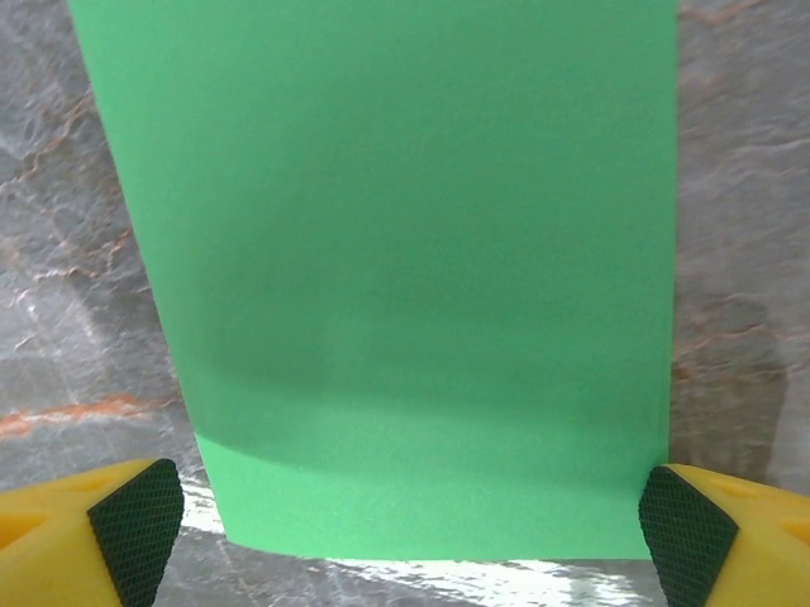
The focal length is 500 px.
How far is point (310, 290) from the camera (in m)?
0.092
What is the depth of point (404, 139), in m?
0.080
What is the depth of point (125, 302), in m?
0.103
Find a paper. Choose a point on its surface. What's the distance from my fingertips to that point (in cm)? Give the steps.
Where the fingertips would meet: pixel (412, 485), depth ≈ 9.3 cm
Paper: pixel (392, 252), depth ≈ 8.7 cm
Forward = object depth − fingertip depth = 8.7 − 9.3 = -0.6 cm
Right of the fingertips ≈ -0.3 cm
Down from the fingertips ≈ -4.3 cm
Total distance = √(forward² + right² + down²) = √((-0.6)² + (-0.3)² + (-4.3)²) = 4.4 cm
